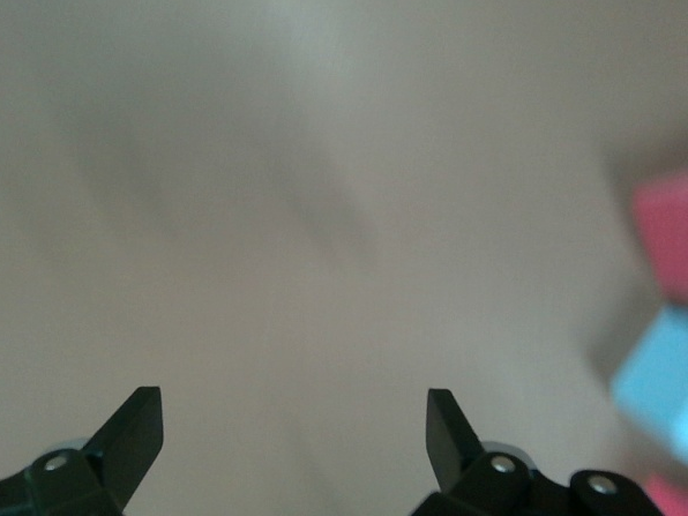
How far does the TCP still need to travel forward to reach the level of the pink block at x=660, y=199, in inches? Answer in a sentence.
In the gripper's forward direction, the gap from the tips to the pink block at x=660, y=199 measures 4 in.
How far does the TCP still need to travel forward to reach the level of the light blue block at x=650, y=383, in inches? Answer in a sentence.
In the gripper's forward direction, the gap from the tips to the light blue block at x=650, y=383 measures 3 in.
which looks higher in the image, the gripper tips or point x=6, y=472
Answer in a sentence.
The gripper tips are higher in the image.
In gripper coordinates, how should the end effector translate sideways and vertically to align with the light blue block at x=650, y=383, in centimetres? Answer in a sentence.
To line the gripper up with the light blue block at x=650, y=383 in its own frame, it should move 19 cm right and 2 cm down.
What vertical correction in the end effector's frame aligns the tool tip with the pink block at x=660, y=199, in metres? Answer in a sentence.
The TCP, moving up or down in the gripper frame to center on the pink block at x=660, y=199, needs to go 0.08 m up.
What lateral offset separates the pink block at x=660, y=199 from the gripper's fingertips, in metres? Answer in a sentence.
Compared with the fingertips, the pink block at x=660, y=199 sits off to the side by 0.20 m right.
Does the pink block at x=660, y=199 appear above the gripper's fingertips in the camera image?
Yes.
